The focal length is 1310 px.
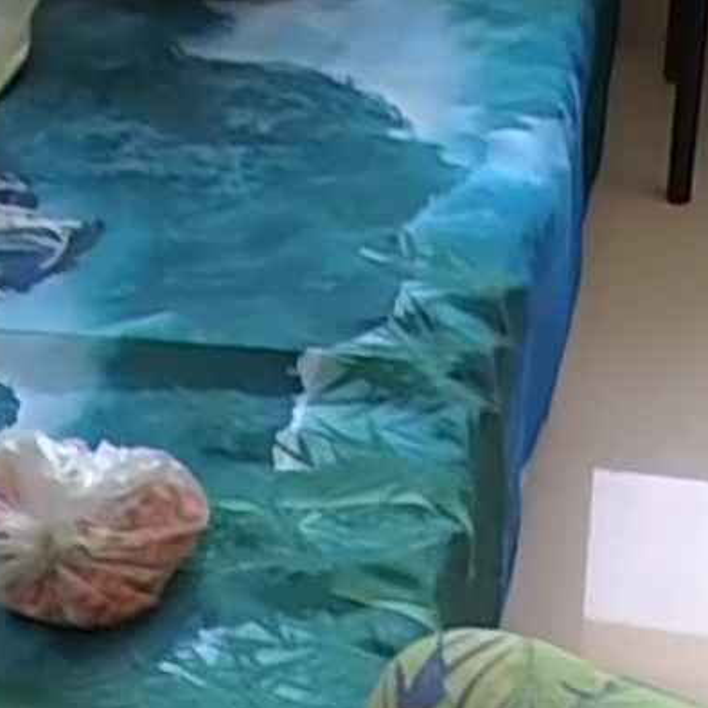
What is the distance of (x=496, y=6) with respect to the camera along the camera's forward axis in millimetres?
1276

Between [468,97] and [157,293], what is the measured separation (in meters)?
0.37

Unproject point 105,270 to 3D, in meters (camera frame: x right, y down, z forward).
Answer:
(-0.196, -0.066, 1.025)

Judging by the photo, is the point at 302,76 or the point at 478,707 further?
the point at 302,76

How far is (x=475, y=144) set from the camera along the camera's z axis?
1.13 m

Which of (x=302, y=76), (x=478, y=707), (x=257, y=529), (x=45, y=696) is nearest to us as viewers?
(x=478, y=707)

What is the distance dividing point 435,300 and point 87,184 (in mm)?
349

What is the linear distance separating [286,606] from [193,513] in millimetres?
80

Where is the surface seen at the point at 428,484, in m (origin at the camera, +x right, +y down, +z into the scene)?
(0.046, 0.082, 0.816)

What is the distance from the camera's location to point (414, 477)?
0.82 m

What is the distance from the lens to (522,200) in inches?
41.31

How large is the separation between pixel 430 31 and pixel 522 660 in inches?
33.23

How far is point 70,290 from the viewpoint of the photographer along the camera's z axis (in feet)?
3.29

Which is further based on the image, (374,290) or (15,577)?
(374,290)

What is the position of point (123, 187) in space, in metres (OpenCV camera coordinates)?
(-0.198, -0.142, 1.115)

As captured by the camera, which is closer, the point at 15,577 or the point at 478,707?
the point at 478,707

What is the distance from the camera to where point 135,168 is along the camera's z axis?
1.13m

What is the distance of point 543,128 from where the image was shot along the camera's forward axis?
1147 millimetres

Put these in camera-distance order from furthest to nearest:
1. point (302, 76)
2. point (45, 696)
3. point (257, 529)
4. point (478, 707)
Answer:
point (302, 76)
point (257, 529)
point (45, 696)
point (478, 707)

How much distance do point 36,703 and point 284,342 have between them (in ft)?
1.05

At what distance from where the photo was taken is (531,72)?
1207 mm

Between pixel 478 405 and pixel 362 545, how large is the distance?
0.519ft

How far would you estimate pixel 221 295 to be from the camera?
98.5cm
